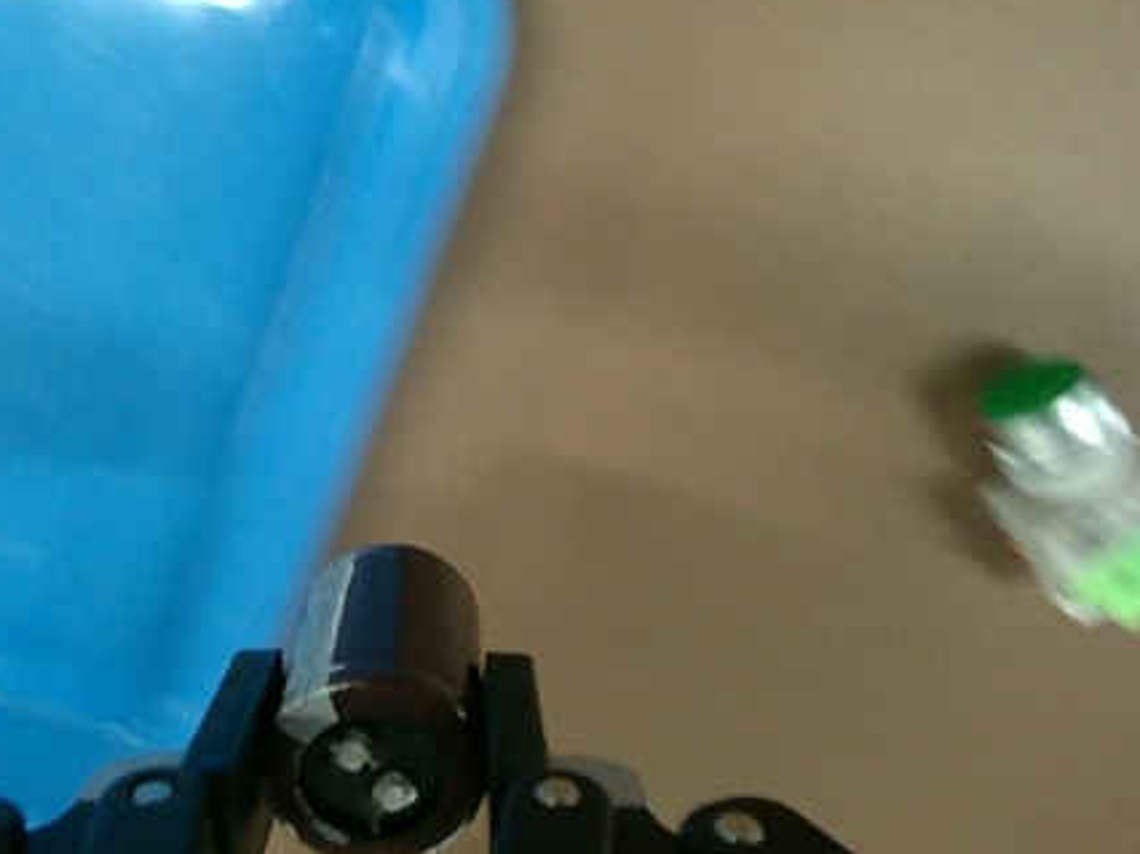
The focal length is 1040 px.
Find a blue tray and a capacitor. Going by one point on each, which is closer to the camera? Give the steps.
Blue tray: pixel (41, 73), depth ≈ 24.3 cm
Capacitor: pixel (378, 737), depth ≈ 13.9 cm
Compare the depths: 13.9 < 24.3
Answer: capacitor
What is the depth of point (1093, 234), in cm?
25.4
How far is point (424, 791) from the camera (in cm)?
14.1
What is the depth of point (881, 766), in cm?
29.6
